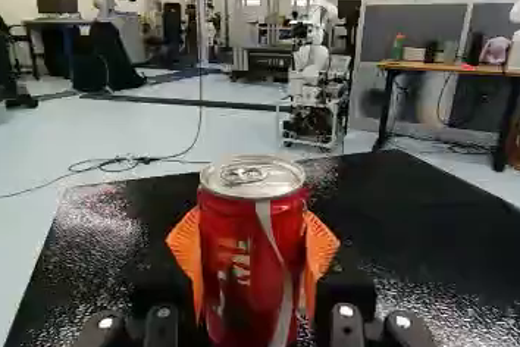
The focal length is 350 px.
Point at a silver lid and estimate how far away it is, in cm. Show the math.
Position in the image: (246, 175)
Opposite edges: (200, 177), (304, 177)
Size in the image = 304 - 200 = 104 px
True size ≈ 5.5 cm
Depth = focal length × true size / size in the image = 350 × 5.5 / 104 = 18.5 cm
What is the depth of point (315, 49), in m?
2.715
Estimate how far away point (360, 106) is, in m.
3.502
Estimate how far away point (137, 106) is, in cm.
442.5
